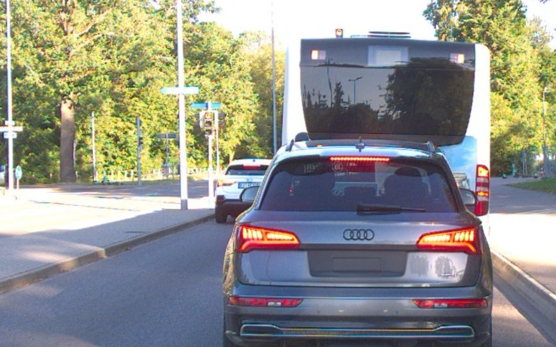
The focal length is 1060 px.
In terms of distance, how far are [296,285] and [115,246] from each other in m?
11.4

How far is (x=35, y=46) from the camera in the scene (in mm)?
69984

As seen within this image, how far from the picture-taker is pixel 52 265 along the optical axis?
14.7m

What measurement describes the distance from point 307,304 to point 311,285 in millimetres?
148

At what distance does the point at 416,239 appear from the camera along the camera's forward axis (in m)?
6.76

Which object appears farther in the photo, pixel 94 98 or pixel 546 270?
pixel 94 98

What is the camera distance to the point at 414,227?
6.65 meters

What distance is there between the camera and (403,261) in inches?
267

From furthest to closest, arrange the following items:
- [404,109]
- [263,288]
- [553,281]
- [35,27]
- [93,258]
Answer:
[35,27], [93,258], [404,109], [553,281], [263,288]

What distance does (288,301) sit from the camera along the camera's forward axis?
6784mm

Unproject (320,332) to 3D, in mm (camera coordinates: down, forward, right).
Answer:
(958, 6735, 269)

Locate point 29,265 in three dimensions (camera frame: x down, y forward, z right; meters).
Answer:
(1.17, 14.63, -3.29)

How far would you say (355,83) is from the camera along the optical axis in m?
12.6

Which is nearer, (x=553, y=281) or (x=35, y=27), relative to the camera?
(x=553, y=281)

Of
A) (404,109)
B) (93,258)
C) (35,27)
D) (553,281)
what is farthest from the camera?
(35,27)

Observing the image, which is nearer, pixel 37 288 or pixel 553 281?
pixel 553 281

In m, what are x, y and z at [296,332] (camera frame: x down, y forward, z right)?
(0.97, 6.79, 0.12)

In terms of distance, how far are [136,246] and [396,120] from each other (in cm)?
802

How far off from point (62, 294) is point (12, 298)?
56 centimetres

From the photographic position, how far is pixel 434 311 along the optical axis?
6684mm

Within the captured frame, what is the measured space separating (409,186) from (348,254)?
1.93 ft

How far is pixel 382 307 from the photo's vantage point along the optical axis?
22.0ft

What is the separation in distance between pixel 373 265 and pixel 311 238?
43cm
